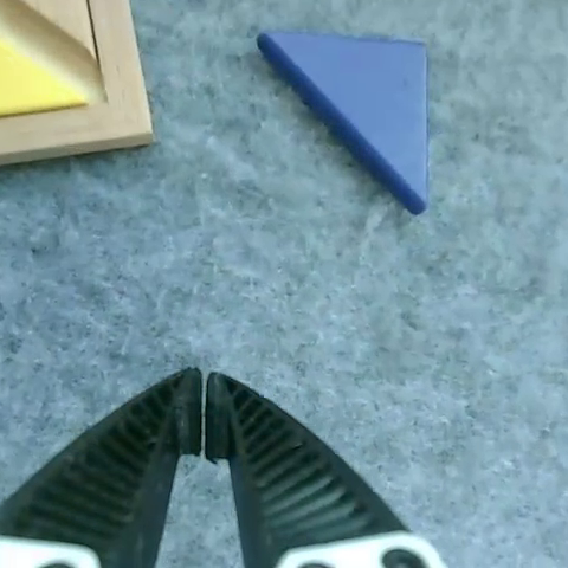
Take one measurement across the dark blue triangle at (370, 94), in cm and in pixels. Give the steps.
Real span ≈ 3.9 cm
Opposite edges: (333, 130), (424, 44)
Span in the image = √((424 − 333)² + (130 − 44)²) = 125 px
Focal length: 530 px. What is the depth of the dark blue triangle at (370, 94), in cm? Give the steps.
Distance = focal length × real span ÷ span in the image = 530 × 3.9 ÷ 125 = 16.5 cm
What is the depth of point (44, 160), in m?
0.15
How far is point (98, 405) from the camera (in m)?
0.15
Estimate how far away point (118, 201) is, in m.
0.15
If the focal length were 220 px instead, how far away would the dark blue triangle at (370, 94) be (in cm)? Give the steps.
Distance = focal length × real span ÷ span in the image = 220 × 3.9 ÷ 125 = 6.9 cm
